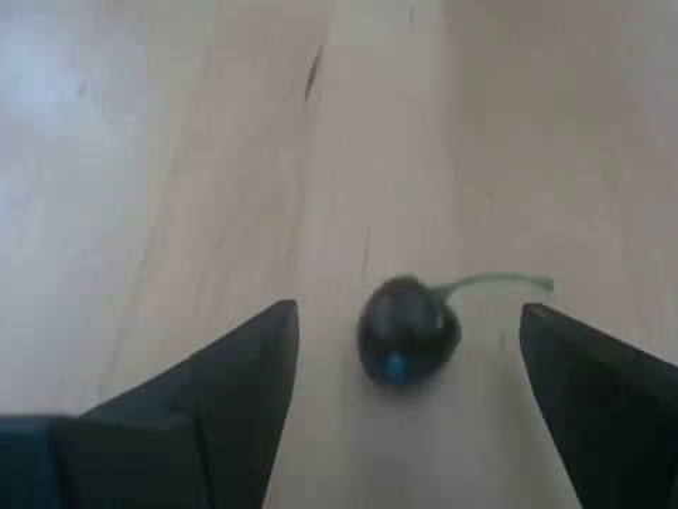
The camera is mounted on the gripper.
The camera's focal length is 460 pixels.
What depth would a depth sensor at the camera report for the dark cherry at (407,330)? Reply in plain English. Roughly 10.8 centimeters from the viewpoint.
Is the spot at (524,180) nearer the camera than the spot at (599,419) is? no
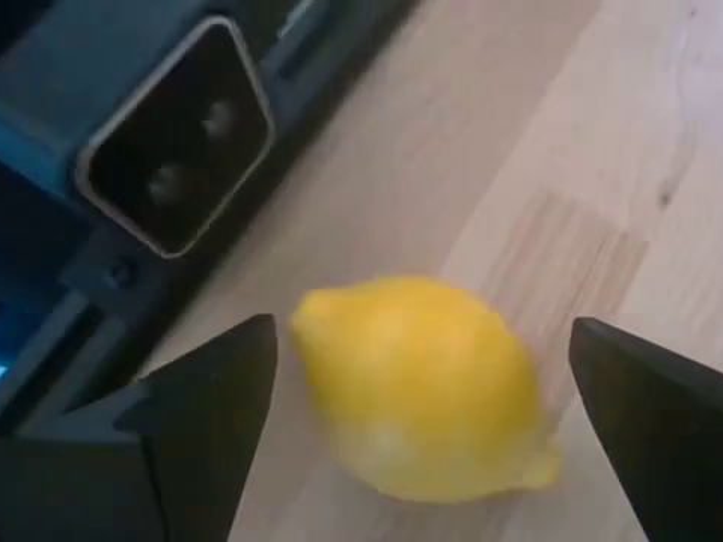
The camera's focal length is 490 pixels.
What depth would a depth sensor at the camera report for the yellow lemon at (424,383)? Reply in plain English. Roughly 8.8 centimeters from the viewpoint.
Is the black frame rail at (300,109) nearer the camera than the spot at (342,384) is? no
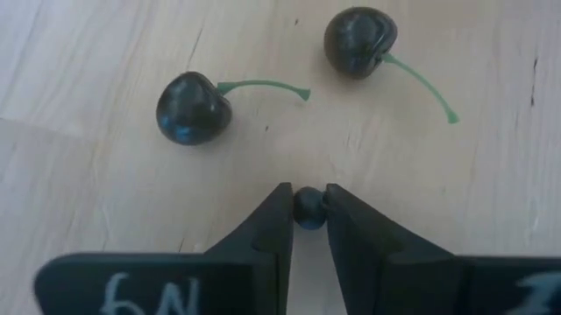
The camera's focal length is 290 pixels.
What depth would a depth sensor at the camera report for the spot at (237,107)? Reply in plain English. Roughly 10.7 centimeters from the viewpoint.
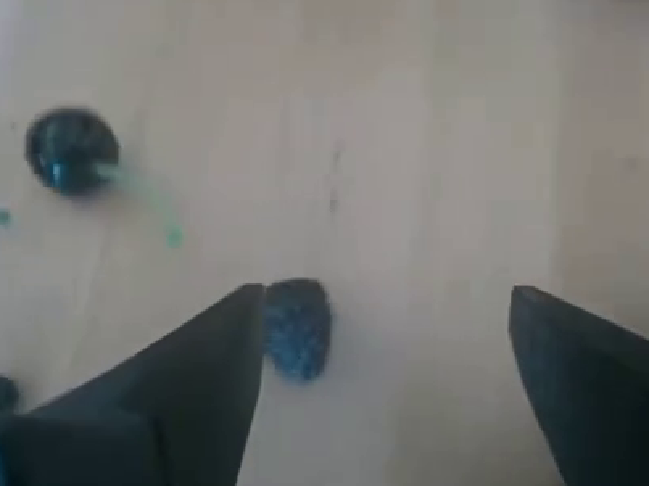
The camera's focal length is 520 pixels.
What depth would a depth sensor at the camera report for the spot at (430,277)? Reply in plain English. Roughly 15.9 centimeters from the viewpoint.
